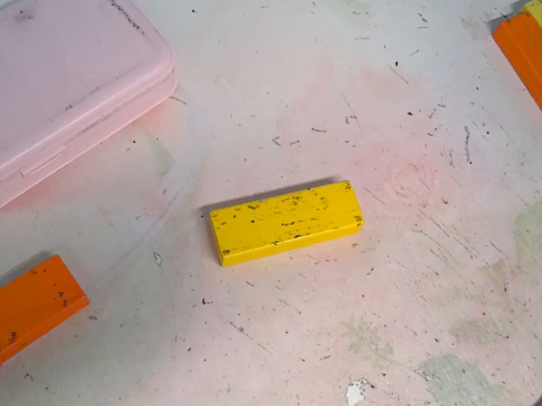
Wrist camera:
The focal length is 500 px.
Operator: Let me know the length of the yellow-green block located at (287, 222).
A. 2.4 in
B. 3.5 in
Robot: B
Operator: open gripper how much for the yellow-green block located at (287, 222)?
A. 1.2 in
B. 2.2 in
C. 3.8 in
Robot: A
Operator: Depth estimate for the rearmost orange block located at (522, 40), please.
A. 27.6 in
B. 14.5 in
Robot: B
Operator: Depth reading at the yellow-green block located at (287, 222)?
A. 3.6 in
B. 6.5 in
C. 11.7 in
D. 21.3 in
Robot: C
